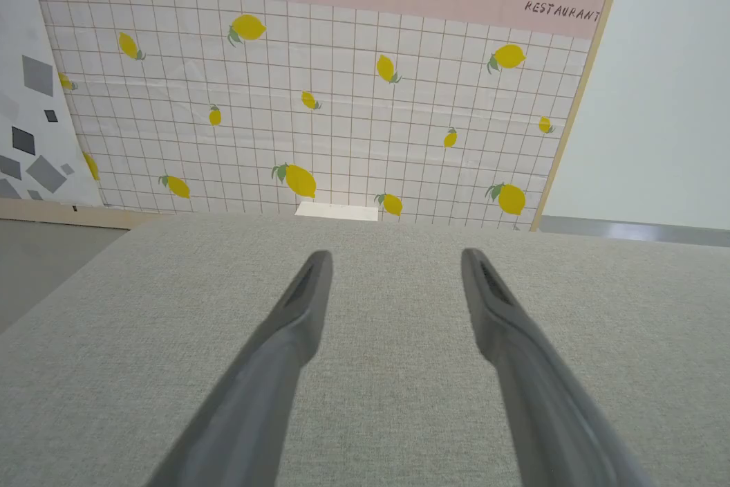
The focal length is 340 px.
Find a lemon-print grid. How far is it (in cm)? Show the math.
Pixel: (364, 142)
Endpoints: (69, 99), (563, 122)
Apparent size = √((563 − 69)² + (122 − 99)²) = 495 px
True size ≈ 123.3 cm
Distance = focal length × true size ÷ apparent size = 340 × 123.3 ÷ 495 = 84.7 cm
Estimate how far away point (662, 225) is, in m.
1.194
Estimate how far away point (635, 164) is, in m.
1.078
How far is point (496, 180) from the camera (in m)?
0.920
